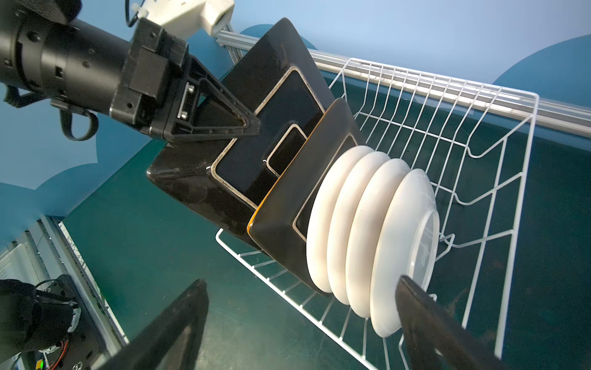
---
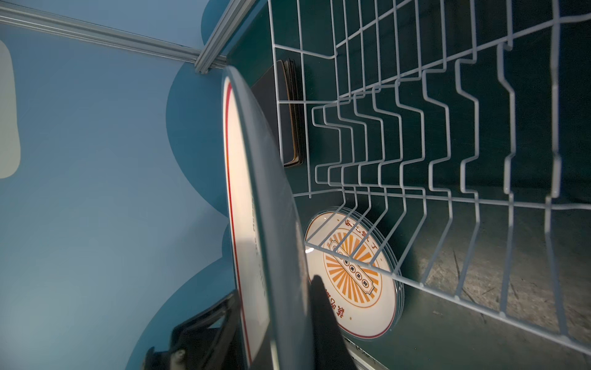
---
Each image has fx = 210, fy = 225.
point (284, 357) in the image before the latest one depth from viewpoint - 12.2 inches.
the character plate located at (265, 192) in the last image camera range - 2.9 inches.
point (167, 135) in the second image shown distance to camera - 27.2 inches.
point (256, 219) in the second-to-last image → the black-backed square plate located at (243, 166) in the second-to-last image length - 2.0 inches.
